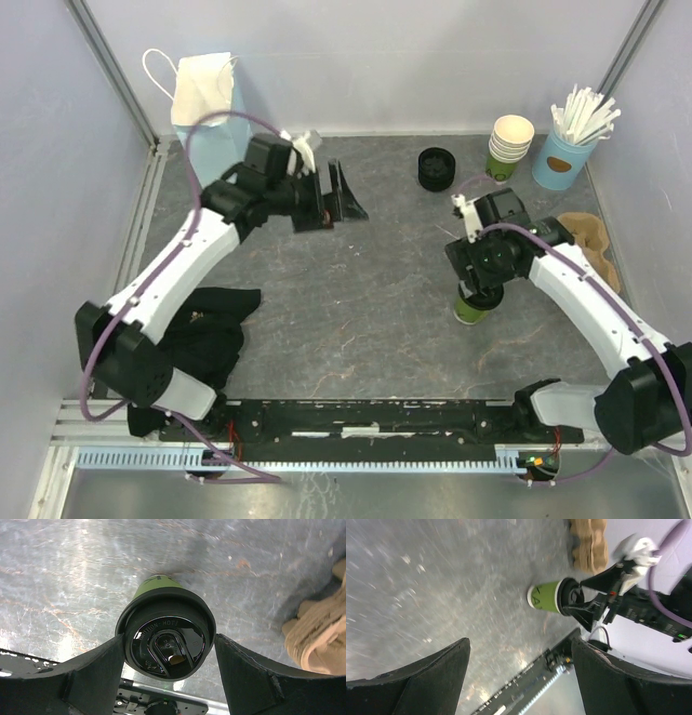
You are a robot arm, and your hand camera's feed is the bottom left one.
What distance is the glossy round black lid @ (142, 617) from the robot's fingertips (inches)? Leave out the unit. 1.3
